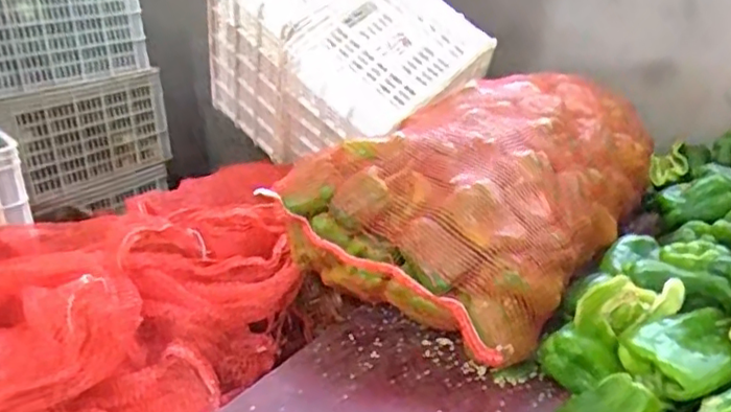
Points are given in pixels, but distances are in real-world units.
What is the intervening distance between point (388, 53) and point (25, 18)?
93.2 cm

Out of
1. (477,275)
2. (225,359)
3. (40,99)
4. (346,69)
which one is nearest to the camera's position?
(477,275)

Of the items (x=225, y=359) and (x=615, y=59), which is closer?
(x=225, y=359)

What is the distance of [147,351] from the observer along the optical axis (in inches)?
40.28

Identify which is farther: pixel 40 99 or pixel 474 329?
pixel 40 99

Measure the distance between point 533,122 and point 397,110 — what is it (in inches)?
13.87

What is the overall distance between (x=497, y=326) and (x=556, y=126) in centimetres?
33.5

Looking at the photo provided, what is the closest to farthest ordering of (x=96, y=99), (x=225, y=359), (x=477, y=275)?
1. (x=477, y=275)
2. (x=225, y=359)
3. (x=96, y=99)

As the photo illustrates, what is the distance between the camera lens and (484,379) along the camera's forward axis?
84.2cm

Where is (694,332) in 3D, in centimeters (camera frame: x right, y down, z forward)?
(35.3, 13.5, 70.4)

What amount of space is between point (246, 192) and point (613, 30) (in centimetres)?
83.6

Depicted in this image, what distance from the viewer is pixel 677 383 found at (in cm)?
67.7

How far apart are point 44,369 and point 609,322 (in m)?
0.749

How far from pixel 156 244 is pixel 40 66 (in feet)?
2.467

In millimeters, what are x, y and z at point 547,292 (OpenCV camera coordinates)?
(229, 108, 827)

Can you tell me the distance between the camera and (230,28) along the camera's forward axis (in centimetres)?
136.3

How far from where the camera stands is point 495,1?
1.381 meters

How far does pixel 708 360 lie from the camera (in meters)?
0.681

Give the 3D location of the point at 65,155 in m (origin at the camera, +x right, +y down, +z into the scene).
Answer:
(-0.790, -0.133, 1.729)

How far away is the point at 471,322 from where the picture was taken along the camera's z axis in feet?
2.714

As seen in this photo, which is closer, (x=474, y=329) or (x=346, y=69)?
(x=474, y=329)

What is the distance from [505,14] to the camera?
1394mm

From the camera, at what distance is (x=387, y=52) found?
1250 millimetres
